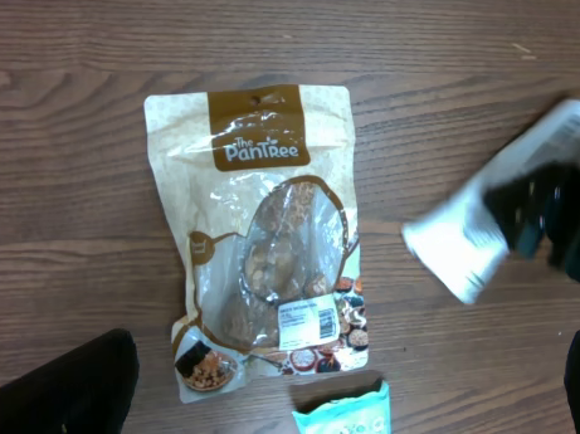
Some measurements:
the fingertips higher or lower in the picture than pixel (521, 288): Lower
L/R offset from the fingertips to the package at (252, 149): 2.6in left
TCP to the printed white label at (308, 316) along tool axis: 6.9in
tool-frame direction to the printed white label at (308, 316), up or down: Down
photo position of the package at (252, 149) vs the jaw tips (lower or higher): Higher
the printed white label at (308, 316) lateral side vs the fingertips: Left
